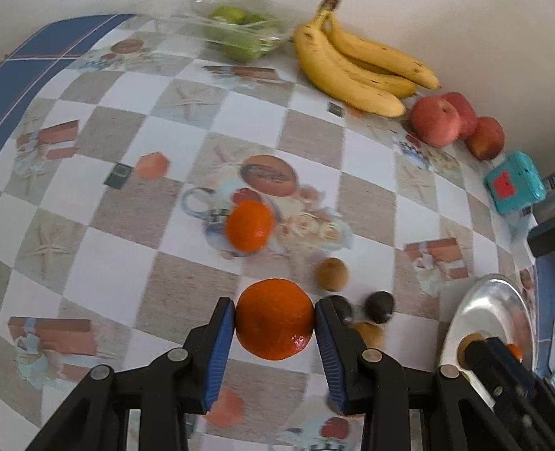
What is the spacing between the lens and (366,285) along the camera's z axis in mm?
216

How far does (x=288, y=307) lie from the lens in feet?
0.365

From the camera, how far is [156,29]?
0.931 feet

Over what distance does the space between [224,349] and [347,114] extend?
288 mm

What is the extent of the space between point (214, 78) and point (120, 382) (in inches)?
11.71

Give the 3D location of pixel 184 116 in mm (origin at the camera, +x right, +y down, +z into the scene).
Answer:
(-91, -108, 235)

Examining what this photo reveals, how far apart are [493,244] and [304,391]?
1.061 ft

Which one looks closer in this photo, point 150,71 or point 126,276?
point 126,276

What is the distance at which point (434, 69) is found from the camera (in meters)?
0.336

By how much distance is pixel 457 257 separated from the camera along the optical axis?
25.5cm

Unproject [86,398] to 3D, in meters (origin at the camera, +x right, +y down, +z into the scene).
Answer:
(-0.054, 0.049, 0.048)

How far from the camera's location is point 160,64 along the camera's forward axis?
0.851ft

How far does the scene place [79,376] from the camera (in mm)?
131

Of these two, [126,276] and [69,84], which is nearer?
[126,276]

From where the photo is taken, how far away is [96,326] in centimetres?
15.1

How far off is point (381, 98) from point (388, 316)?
249 millimetres

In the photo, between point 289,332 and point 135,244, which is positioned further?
point 135,244
